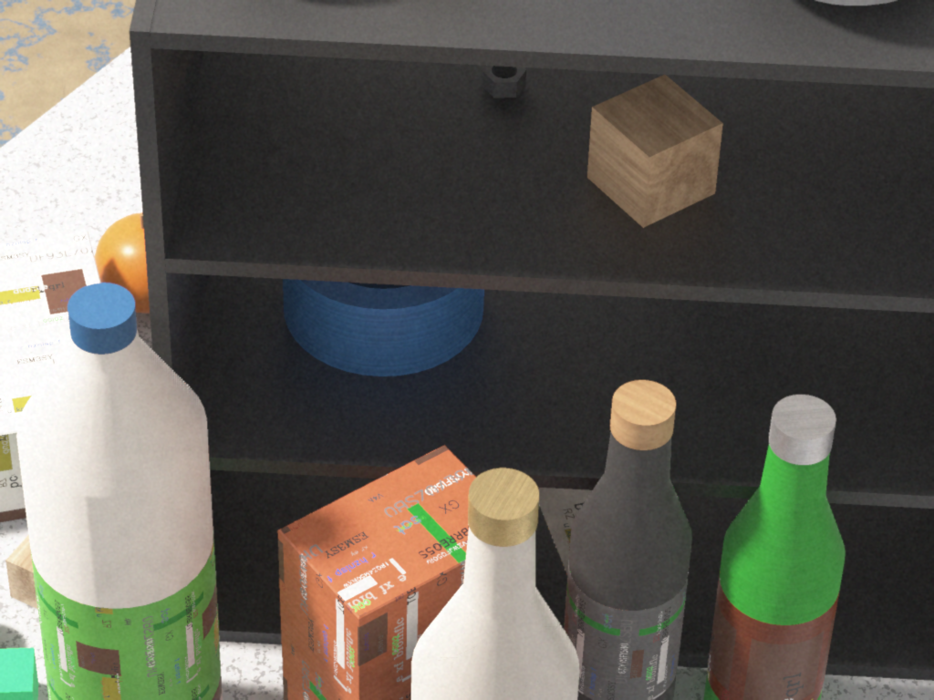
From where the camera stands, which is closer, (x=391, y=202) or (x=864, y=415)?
(x=391, y=202)

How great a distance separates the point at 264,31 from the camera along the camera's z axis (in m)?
1.272

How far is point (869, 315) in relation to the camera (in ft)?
5.063

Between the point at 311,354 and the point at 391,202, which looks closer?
the point at 391,202

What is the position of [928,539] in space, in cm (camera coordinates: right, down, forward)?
(25.6, 10.5, 161.1)

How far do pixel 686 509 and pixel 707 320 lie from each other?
0.135 metres

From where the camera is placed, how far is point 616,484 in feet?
4.571

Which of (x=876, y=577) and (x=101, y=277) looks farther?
(x=101, y=277)

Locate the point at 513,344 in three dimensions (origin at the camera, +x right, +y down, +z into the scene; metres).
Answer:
(0.025, -0.003, 1.521)

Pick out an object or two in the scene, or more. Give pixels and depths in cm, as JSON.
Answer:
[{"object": "bottle", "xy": [780, 569], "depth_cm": 140.4}]

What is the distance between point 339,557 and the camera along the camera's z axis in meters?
1.362

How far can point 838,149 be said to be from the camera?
1.432 metres

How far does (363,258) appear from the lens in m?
1.367

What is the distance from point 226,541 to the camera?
1.597 meters

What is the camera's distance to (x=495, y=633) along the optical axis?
1266mm

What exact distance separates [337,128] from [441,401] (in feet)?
0.510

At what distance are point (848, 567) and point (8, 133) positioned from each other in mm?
1481

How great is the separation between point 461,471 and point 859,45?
291mm
